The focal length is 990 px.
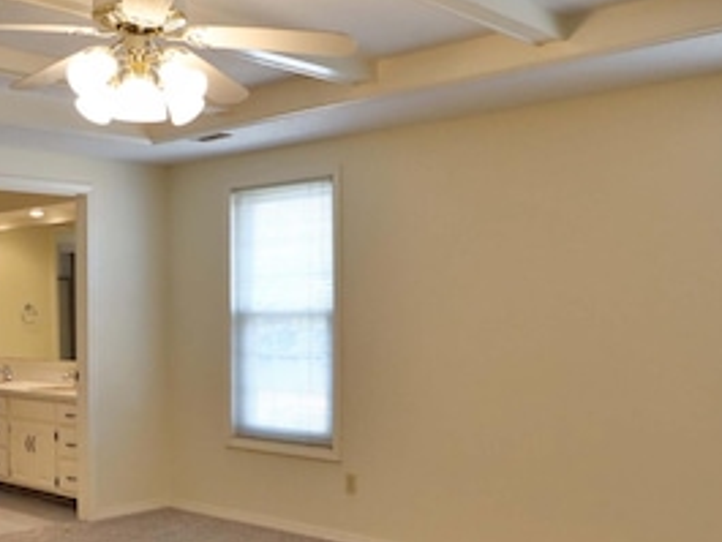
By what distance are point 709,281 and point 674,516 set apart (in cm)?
102

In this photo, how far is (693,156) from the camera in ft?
14.4

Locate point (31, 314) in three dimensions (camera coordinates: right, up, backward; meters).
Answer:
(-2.70, -0.35, -7.88)

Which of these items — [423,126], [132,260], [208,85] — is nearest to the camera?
[208,85]

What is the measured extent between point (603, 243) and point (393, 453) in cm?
158

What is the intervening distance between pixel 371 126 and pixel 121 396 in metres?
2.36

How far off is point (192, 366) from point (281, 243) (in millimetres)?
1091

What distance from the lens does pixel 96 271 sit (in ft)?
19.8

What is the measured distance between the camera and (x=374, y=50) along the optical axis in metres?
4.47

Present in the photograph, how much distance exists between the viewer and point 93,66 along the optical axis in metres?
2.85

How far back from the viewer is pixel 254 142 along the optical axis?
18.6 feet

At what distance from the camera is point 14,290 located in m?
7.95

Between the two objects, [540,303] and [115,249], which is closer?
[540,303]

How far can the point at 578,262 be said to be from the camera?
4.70 metres

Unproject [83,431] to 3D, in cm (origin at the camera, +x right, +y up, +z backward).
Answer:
(-173, -100, -599)

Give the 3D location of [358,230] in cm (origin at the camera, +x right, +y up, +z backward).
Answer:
(-3, 22, -551)

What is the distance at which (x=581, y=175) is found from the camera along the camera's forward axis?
471 centimetres

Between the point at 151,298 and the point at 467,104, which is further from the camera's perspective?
the point at 151,298

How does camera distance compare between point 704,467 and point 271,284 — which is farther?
point 271,284

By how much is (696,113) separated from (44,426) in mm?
4445

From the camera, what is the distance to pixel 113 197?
6.16m

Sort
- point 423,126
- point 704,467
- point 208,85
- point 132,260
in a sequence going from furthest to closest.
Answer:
1. point 132,260
2. point 423,126
3. point 704,467
4. point 208,85

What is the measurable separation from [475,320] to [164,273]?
2.36 m
